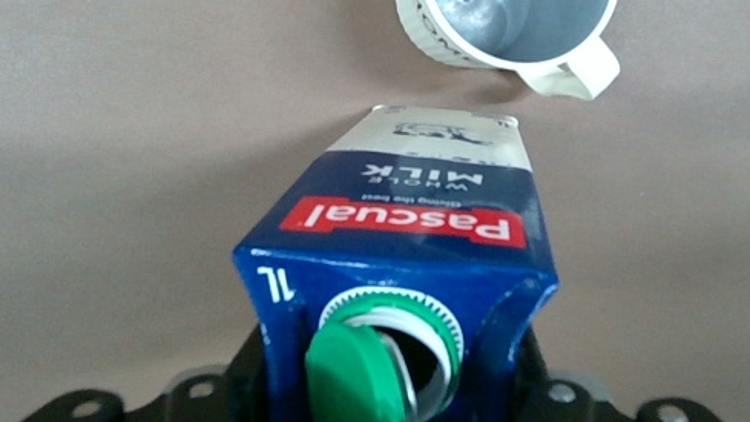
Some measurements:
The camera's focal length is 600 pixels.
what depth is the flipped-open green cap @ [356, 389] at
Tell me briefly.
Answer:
It's about 111 millimetres away.
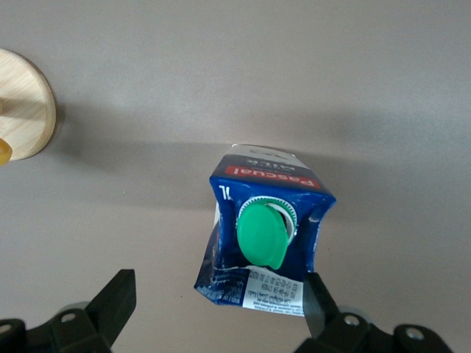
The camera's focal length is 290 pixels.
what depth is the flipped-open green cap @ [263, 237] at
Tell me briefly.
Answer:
It's about 140 millimetres away.
